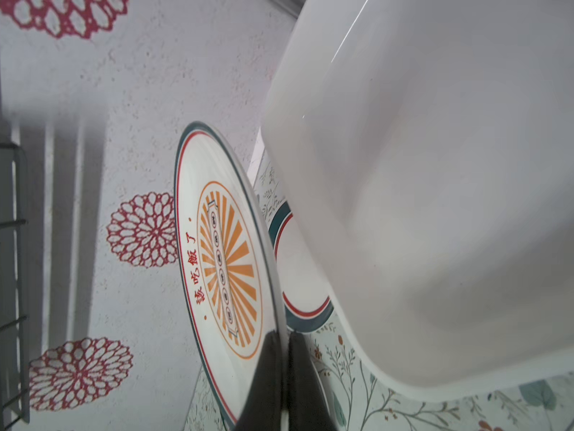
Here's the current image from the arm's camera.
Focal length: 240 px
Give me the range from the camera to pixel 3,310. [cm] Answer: 32.9 cm
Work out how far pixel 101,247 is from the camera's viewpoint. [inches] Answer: 18.4 in
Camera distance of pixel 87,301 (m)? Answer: 0.498 m
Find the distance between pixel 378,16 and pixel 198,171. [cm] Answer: 27.3 cm
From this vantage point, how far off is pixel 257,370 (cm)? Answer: 7.6 cm
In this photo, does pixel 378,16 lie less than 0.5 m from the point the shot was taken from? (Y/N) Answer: Y
